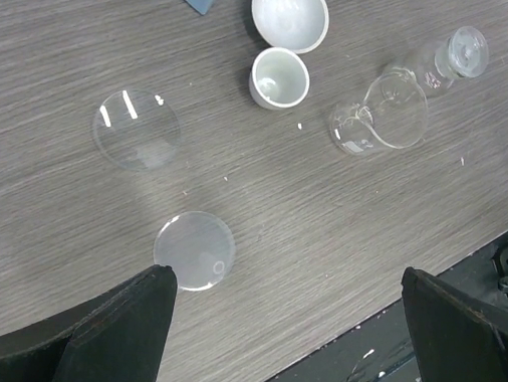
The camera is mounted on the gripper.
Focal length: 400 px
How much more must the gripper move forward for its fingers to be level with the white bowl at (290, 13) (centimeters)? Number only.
25.7
